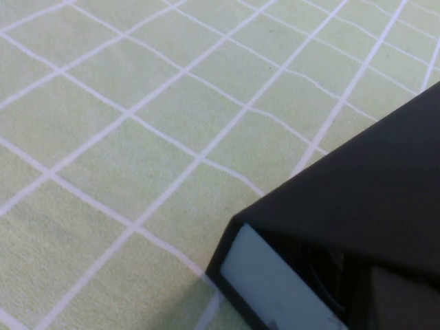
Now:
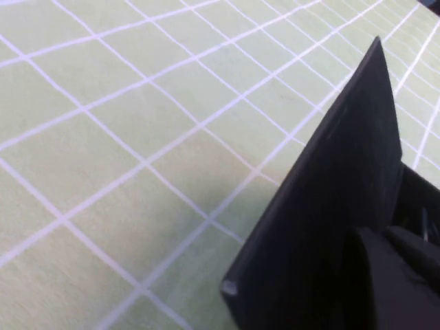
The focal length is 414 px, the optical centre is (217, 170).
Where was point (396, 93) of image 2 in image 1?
[399, 10]
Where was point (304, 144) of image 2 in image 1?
[298, 73]
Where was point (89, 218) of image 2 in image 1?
[73, 172]
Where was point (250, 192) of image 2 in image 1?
[242, 127]
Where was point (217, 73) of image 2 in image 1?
[198, 18]
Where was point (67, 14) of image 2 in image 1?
out of view
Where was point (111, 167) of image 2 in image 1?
[92, 122]
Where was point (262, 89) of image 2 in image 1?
[248, 26]
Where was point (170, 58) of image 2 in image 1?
[145, 10]
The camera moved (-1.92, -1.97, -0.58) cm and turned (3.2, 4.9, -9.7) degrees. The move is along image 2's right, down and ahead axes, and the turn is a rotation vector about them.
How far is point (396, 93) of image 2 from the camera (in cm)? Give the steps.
Same point in image 1: (399, 10)
Lens distortion: small
Corrected for the turn = (399, 10) rotated by (-3.2, -4.9, 9.7) degrees = (376, 69)
Disparity in y = 69 - 93 = -24 px
Pixels from centre = 69 - 170 = -101 px
Depth = (focal length * move down - pixels from centre * move ahead) / disparity = (414 * (-1.97) - (-101) * (-0.58)) / (-24) = (-815.58 - 58.58) / (-24) = -874.16 / (-24) = 36.4 cm
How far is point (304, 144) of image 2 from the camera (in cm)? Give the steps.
Same point in image 1: (298, 73)
Lens distortion: small
Corrected for the turn = (298, 73) rotated by (-3.2, -4.9, 9.7) degrees = (274, 110)
Disparity in y = 110 - 144 = -34 px
Pixels from centre = 110 - 170 = -60 px
Depth = (focal length * move down - pixels from centre * move ahead) / disparity = (414 * (-1.97) - (-60) * (-0.58)) / (-34) = (-815.58 - 34.8) / (-34) = -850.38 / (-34) = 25.0 cm
